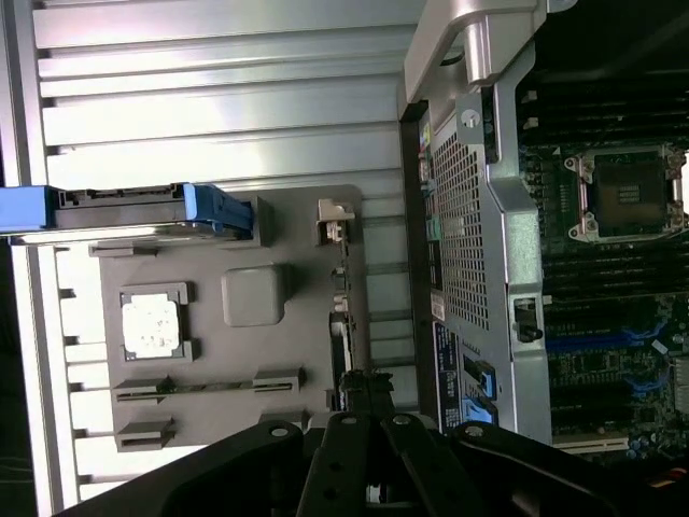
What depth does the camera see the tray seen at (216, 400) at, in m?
0.350 m.
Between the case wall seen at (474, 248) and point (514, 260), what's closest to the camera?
It's point (514, 260).
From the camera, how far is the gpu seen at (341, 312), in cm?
The camera is 28.4 cm from the gpu seen at (341, 312).
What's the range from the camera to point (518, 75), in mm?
Depth: 201 mm.
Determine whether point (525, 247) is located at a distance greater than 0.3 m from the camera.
no
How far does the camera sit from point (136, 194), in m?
I'd say 0.199 m.
